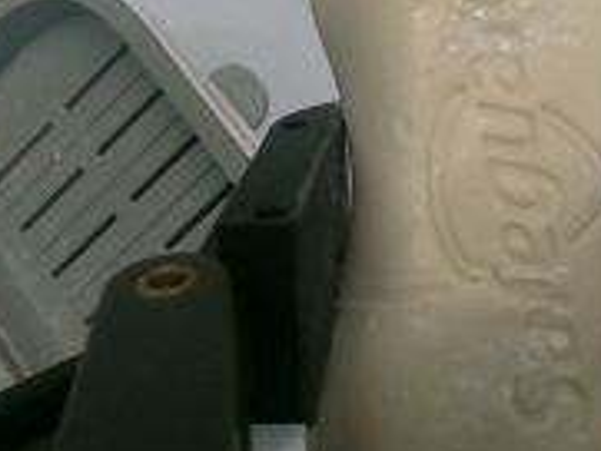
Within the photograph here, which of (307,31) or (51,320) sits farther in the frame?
(307,31)

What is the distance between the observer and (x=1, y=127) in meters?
0.217

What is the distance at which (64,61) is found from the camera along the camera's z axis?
8.19 inches

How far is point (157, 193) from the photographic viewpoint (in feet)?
0.651

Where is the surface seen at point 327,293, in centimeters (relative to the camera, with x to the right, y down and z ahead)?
(0.4, 0.8, 9.0)

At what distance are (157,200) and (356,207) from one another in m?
0.111

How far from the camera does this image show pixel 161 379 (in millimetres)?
65

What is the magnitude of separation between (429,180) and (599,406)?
0.035 meters

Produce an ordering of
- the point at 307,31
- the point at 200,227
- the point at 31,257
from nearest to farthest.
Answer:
the point at 200,227, the point at 31,257, the point at 307,31

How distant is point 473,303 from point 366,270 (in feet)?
0.047

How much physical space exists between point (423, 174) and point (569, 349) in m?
0.028

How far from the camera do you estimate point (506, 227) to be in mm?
87

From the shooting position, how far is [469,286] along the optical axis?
8.7cm

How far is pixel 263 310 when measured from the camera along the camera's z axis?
8.0 centimetres

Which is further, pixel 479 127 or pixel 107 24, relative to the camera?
pixel 107 24

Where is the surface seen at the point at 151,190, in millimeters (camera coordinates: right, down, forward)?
(-38, -9, 199)

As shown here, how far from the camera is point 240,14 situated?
24.3cm

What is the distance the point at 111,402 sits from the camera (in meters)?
0.063

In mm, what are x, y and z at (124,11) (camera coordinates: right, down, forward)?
(-44, -55, 194)

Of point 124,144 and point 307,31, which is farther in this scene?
point 307,31

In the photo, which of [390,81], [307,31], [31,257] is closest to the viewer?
[390,81]

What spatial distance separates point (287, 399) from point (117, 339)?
22mm

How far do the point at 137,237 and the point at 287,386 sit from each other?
0.126 meters
